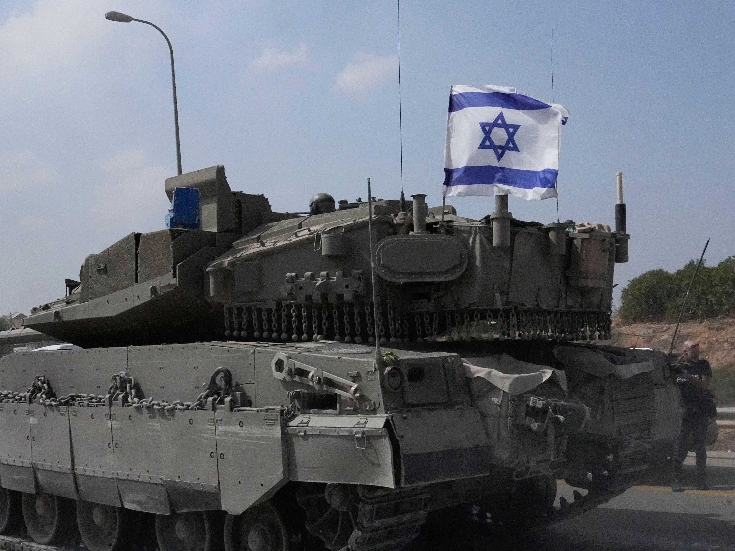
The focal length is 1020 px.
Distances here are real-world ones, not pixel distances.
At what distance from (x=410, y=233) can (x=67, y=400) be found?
362 centimetres

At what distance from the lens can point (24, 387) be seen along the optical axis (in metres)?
9.86

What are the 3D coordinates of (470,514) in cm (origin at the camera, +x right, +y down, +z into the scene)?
(94, 220, 925)

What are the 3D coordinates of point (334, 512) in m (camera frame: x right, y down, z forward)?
(-0.22, 1.60, 6.78)

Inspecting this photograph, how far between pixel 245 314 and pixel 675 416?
3.76 m

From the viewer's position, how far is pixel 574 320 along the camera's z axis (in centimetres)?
838

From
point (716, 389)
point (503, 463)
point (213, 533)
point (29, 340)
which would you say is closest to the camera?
point (503, 463)

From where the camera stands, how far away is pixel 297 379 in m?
6.66

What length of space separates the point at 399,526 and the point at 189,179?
14.2 ft

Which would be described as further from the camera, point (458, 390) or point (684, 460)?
point (684, 460)

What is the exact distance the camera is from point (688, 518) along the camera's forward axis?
9593mm

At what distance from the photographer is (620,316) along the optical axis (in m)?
25.8

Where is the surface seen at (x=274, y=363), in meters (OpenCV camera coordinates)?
(-0.62, 0.59, 6.78)

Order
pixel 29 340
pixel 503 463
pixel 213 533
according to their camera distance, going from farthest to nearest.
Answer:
pixel 29 340 → pixel 213 533 → pixel 503 463

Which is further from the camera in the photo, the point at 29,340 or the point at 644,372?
the point at 29,340

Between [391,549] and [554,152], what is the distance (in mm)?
3924

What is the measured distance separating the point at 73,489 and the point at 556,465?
14.1ft

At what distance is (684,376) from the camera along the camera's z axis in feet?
31.9

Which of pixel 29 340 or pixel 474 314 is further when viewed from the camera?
pixel 29 340

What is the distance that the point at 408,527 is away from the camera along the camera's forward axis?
6.43m

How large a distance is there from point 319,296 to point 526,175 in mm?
2325

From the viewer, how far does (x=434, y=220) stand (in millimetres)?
7623

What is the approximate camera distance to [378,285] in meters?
7.35
